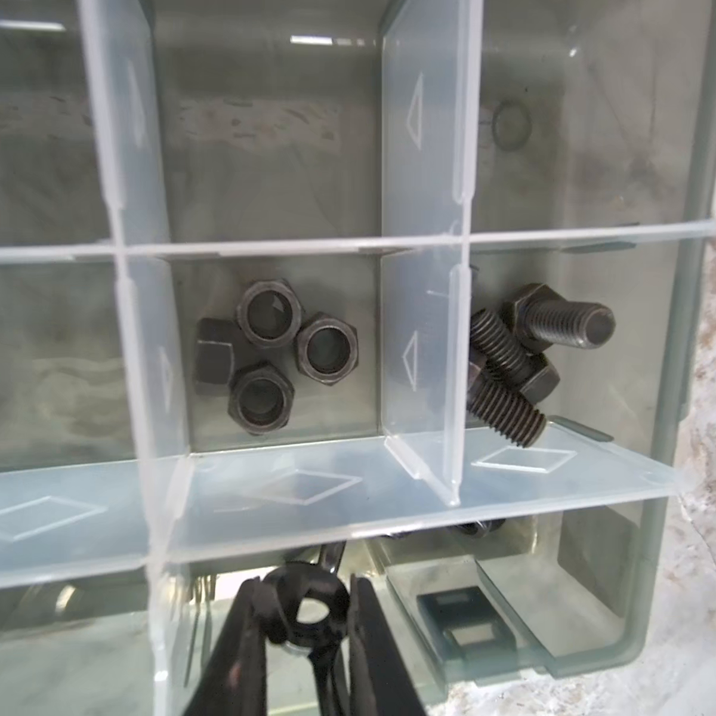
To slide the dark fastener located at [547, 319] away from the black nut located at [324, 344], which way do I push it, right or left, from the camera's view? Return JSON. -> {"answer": "right"}
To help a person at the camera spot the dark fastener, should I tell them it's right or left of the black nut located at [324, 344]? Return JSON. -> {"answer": "right"}
